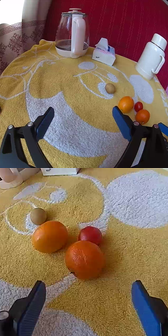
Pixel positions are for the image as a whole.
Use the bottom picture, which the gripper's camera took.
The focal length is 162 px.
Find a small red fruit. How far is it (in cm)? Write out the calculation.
Pixel: (90, 235)
Opposite edges: (79, 232), (102, 238)
Size in the image = sqrt((102 - 79)**2 + (238 - 232)**2) = 24 px
Physical size ~ 2.7 cm
Depth = focal length * physical size / size in the image = 162 * 2.7 / 24 = 18.2 cm
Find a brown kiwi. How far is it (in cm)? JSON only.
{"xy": [38, 215], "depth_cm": 23.1}
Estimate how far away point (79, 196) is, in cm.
26.0
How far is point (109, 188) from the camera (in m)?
0.27
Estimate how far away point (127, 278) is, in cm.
16.1
